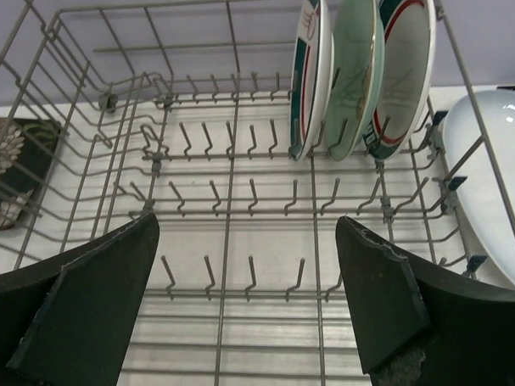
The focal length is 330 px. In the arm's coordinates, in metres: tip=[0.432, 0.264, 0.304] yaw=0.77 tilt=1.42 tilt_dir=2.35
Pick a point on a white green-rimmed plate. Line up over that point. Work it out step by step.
White green-rimmed plate: at (406, 8)
Spot straight below the gripper: (281, 320)
Offset right in the image: about 0.155 m
Offset up in the image: about 0.287 m
Image right, in the arm's axes = (cos(yaw), sin(yaw)) = (cos(0.77), sin(0.77)) = (0.718, 0.696)
Image up, in the arm's axes = (-sin(yaw), cos(yaw)) = (-0.696, 0.718)
Move = offset right * image right + offset up * image up = 0.155 * (0.718, 0.696) + 0.287 * (-0.696, 0.718) = (-0.088, 0.314) m
New position = tip + move = (0.432, 0.264) + (-0.088, 0.314) = (0.344, 0.578) m
Length of the move = sqrt((-0.088)^2 + 0.314^2) = 0.326 m
Lined up before the move (within 0.02 m)? 0.326 >= 0.02, so no
